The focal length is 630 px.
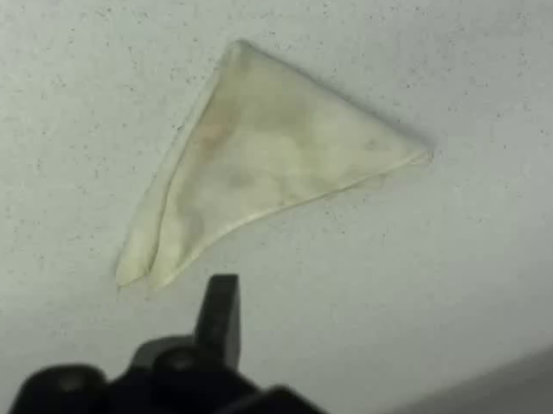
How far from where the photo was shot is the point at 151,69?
1.442 ft

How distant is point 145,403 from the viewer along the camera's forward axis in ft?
0.368

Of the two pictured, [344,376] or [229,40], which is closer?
[229,40]

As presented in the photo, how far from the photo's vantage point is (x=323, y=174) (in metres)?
0.496

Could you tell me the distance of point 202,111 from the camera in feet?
1.498

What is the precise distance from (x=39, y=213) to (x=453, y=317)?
1.432 ft

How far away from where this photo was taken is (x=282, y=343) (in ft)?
2.062

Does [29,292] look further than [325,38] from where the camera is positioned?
Yes

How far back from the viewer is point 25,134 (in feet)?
1.448

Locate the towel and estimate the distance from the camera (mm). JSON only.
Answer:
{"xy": [291, 152], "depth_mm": 485}

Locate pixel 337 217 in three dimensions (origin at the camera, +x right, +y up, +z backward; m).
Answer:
(0.053, -0.009, -0.557)

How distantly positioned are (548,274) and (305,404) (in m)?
0.659

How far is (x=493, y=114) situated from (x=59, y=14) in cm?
35.1

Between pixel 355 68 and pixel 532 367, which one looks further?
pixel 532 367

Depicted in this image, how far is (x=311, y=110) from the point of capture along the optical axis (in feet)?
1.543

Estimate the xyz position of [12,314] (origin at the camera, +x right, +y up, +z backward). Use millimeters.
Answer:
(-217, -88, -524)

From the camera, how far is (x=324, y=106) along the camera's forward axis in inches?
18.55

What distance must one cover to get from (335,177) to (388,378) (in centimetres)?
31.2
